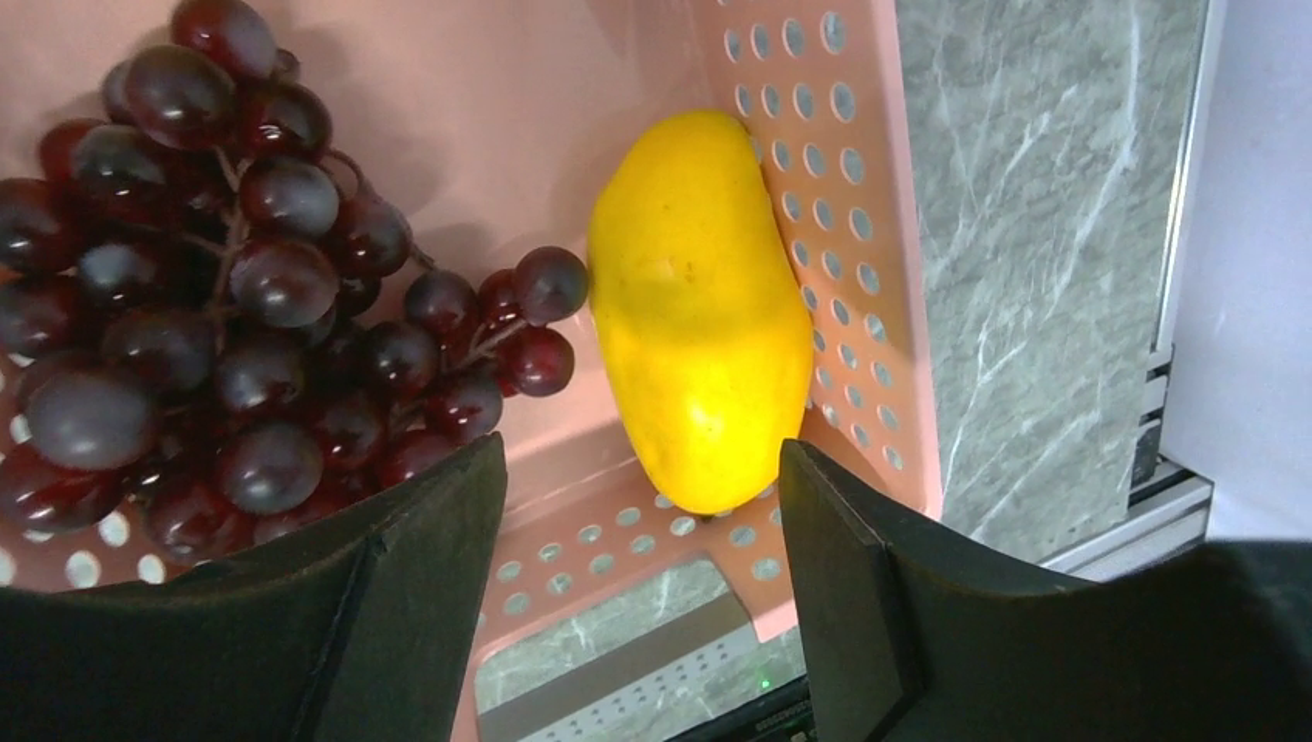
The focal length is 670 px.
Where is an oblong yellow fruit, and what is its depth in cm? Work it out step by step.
Location: (698, 309)
Edges: (642, 134), (754, 494)
Apparent size = √((754 − 642)² + (494 − 134)²) = 377 px
True size ≈ 10.9 cm
Distance = focal length × true size / apparent size = 670 × 10.9 / 377 = 19.4 cm
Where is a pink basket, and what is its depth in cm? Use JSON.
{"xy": [494, 96], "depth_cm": 18.9}
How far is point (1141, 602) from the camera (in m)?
0.041
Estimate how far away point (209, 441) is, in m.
0.147
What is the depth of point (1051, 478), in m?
0.348
